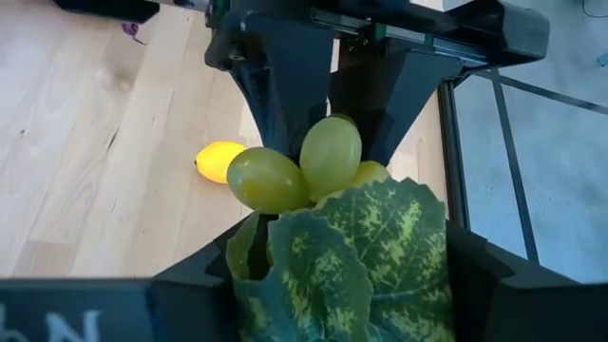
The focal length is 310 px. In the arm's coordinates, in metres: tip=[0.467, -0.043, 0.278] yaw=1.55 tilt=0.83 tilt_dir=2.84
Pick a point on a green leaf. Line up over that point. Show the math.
Green leaf: at (351, 248)
Spot straight below the gripper: (332, 223)
Gap right in the image: about -0.011 m, ignoring height (the point only appears right of the landing spot because of the viewpoint)
Gap up in the image: about -0.015 m
Image right, in the arm's axes = (cos(yaw), sin(yaw)) = (cos(1.55), sin(1.55)) = (0.021, 1.000)
Image up, in the arm's axes = (-sin(yaw), cos(yaw)) = (-1.000, 0.021)
Move = gap right * image right + gap up * image up = -0.011 * (0.021, 1.000) + (-0.015) * (-1.000, 0.021) = (0.015, -0.011) m
Goal = tip + move = (0.467, -0.043) + (0.015, -0.011) = (0.482, -0.054) m
Length of the move = sqrt(0.015^2 + (-0.011)^2) = 0.019 m
Lined up before moving (within 0.02 m)? 0.019 < 0.02, so yes
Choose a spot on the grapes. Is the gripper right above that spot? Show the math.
Grapes: at (327, 156)
Spot straight below the gripper: (332, 223)
Gap right in the image: about -0.011 m
Gap up in the image: about 0.014 m
Image right, in the arm's axes = (cos(yaw), sin(yaw)) = (cos(1.55), sin(1.55)) = (0.021, 1.000)
Image up, in the arm's axes = (-sin(yaw), cos(yaw)) = (-1.000, 0.021)
Move = gap right * image right + gap up * image up = -0.011 * (0.021, 1.000) + 0.014 * (-1.000, 0.021) = (-0.014, -0.011) m
Goal = tip + move = (0.467, -0.043) + (-0.014, -0.011) = (0.453, -0.054) m
Length of the move = sqrt((-0.014)^2 + (-0.011)^2) = 0.018 m
Lined up (within 0.02 m)? 0.018 < 0.02, so yes
